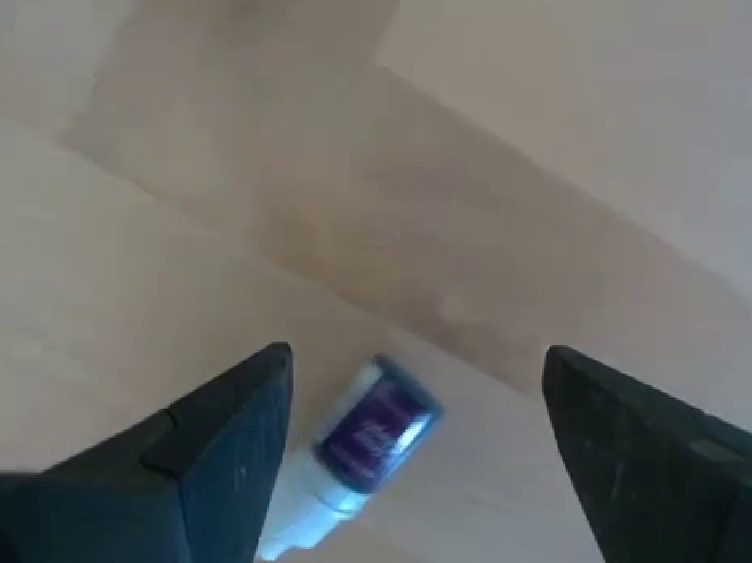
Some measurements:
Seen from the gripper's frame, the fingertips reach the white cap at x=316, y=503 by moving 22 mm to the left, 22 mm down and 13 mm back.
